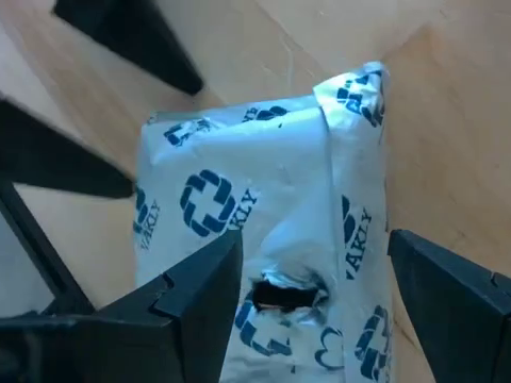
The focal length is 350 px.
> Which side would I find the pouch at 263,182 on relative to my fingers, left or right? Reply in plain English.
For alignment with the pouch at 263,182, the direction of travel is left.
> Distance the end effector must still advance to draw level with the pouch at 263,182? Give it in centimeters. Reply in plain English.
Measured along the approach axis, the fingertips are short of the pouch at 263,182 by 2.2 centimeters.
